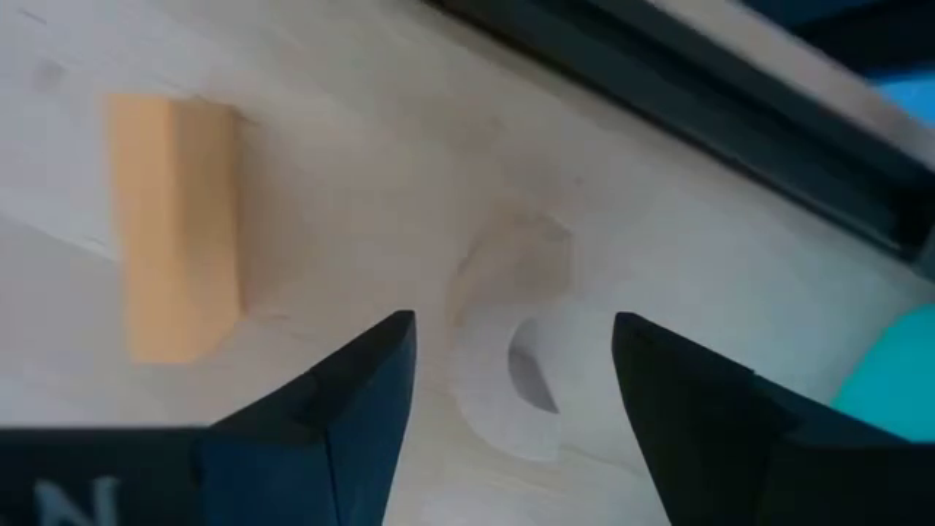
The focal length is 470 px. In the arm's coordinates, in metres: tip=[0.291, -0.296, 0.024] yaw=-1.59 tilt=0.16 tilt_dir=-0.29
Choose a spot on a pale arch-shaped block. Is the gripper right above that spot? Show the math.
Pale arch-shaped block: at (520, 364)
Where the gripper would land: (494, 298)
Offset right in the image: about 0.008 m
Offset up in the image: about -0.022 m
Image right, in the arm's axes = (cos(yaw), sin(yaw)) = (cos(-1.59), sin(-1.59)) = (-0.019, -1.000)
Image up, in the arm's axes = (-sin(yaw), cos(yaw)) = (1.000, -0.019)
Move = offset right * image right + offset up * image up = 0.008 * (-0.019, -1.000) + (-0.022) * (1.000, -0.019) = (-0.022, -0.008) m
Target = tip + move = (0.291, -0.296) + (-0.022, -0.008) = (0.269, -0.304) m
Length of the move = sqrt((-0.022)^2 + (-0.008)^2) = 0.023 m
Lined up (within 0.02 m)? 0.023 >= 0.02, so no
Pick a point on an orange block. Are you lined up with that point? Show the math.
Orange block: at (174, 227)
Where the gripper would land: (494, 298)
Offset right in the image: about -0.073 m
Offset up in the image: about 0.027 m
Image right, in the arm's axes = (cos(yaw), sin(yaw)) = (cos(-1.59), sin(-1.59)) = (-0.019, -1.000)
Image up, in the arm's axes = (-sin(yaw), cos(yaw)) = (1.000, -0.019)
Move = offset right * image right + offset up * image up = -0.073 * (-0.019, -1.000) + 0.027 * (1.000, -0.019) = (0.028, 0.072) m
Target = tip + move = (0.291, -0.296) + (0.028, 0.072) = (0.319, -0.224) m
Length of the move = sqrt(0.028^2 + 0.072^2) = 0.077 m
Lined up (within 0.02 m)? 0.077 >= 0.02, so no
